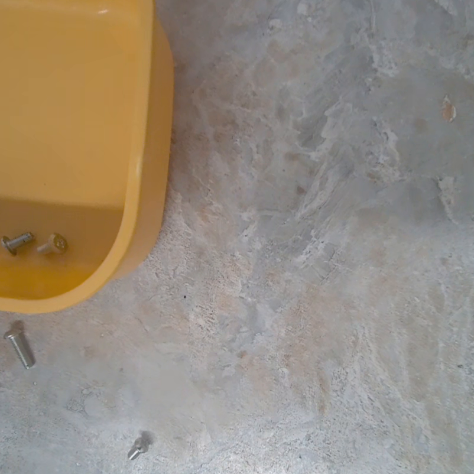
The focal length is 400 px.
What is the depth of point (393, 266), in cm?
22.5
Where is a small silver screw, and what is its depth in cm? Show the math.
Location: (15, 334)
Edges: (11, 327), (35, 362)
Size in the image = √((35 − 11)² + (362 − 327)²) = 42 px
True size ≈ 2.5 cm
Distance = focal length × true size / size in the image = 400 × 2.5 / 42 = 23.8 cm
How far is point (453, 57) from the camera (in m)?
0.213
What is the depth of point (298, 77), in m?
0.220
